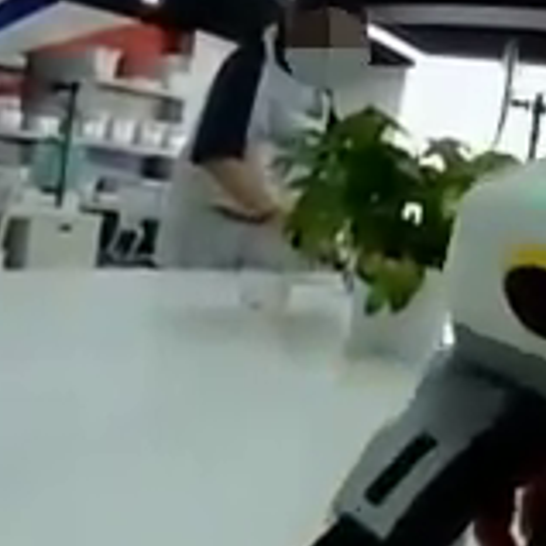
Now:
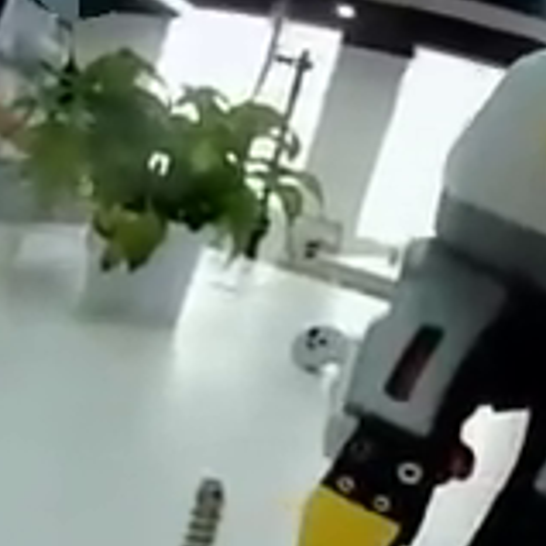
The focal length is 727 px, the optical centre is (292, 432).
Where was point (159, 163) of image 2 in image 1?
[412, 212]
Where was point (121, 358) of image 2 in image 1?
[388, 392]
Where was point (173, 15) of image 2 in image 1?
[408, 64]
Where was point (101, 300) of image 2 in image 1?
[367, 340]
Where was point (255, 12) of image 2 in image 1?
[487, 56]
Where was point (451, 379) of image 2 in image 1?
moved
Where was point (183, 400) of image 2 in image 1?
hidden
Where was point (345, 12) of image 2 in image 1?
out of view
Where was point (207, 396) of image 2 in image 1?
hidden
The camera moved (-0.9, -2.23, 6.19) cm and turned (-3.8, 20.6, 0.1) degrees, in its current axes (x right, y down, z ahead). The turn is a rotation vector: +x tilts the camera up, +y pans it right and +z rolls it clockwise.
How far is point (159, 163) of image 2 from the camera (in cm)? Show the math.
Match in image 1: (412, 212)
Lens distortion: too large to triangulate
Depth by eye ≈ 81.3 cm
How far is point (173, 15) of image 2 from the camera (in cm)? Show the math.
Match in image 1: (408, 64)
Lens distortion: too large to triangulate
Depth by eye ≈ 512.3 cm
